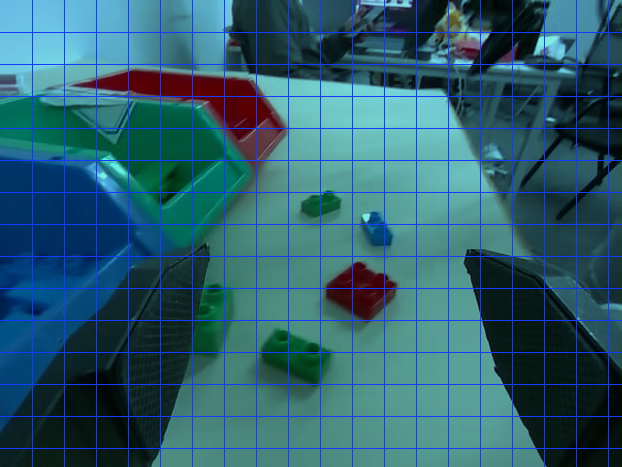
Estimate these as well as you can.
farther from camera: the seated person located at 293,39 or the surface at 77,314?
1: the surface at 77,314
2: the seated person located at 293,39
2
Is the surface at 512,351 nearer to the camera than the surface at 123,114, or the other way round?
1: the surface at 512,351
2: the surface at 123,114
1
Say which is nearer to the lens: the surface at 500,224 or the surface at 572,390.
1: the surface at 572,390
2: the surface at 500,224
1
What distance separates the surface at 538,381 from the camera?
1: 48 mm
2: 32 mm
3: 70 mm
3
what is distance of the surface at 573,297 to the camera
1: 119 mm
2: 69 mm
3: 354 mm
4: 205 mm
2
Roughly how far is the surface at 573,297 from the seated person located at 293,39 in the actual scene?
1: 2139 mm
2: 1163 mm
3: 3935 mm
2
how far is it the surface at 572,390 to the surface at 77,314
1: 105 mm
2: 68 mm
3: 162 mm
3
